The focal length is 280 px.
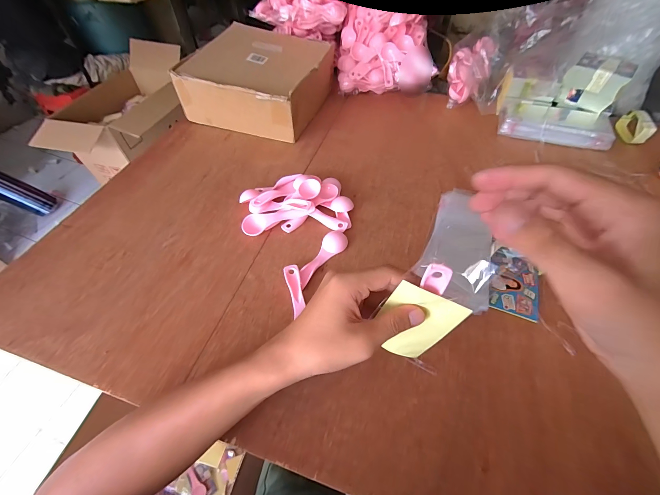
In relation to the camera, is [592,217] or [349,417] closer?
[592,217]

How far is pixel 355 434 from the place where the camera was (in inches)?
11.29

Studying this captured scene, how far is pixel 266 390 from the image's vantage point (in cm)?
23.1

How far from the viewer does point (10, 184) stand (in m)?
1.96

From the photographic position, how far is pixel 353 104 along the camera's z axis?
27.61 inches

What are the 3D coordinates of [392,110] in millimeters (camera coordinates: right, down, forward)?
(151, -335, 685)

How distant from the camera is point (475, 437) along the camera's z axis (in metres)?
0.29

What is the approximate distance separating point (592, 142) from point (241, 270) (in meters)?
0.71

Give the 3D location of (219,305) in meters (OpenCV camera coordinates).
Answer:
(-0.147, 0.076, 0.373)

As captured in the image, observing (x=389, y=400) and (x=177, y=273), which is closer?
(x=389, y=400)

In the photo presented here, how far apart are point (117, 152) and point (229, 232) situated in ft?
6.06

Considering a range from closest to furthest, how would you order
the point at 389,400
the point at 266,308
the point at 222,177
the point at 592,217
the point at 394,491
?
the point at 592,217, the point at 394,491, the point at 389,400, the point at 266,308, the point at 222,177

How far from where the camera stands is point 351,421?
0.29 metres

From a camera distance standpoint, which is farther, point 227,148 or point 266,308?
point 227,148

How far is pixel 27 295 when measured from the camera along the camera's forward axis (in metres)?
0.39

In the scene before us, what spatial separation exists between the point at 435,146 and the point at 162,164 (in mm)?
561

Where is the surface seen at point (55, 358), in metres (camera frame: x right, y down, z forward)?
(-0.330, 0.133, 0.338)

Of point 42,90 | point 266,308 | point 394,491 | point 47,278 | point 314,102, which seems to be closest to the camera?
point 394,491

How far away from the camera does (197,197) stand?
1.655ft

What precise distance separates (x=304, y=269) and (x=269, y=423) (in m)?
0.19

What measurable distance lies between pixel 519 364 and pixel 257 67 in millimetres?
716

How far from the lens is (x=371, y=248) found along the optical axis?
42.6 centimetres

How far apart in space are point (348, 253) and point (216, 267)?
194 millimetres
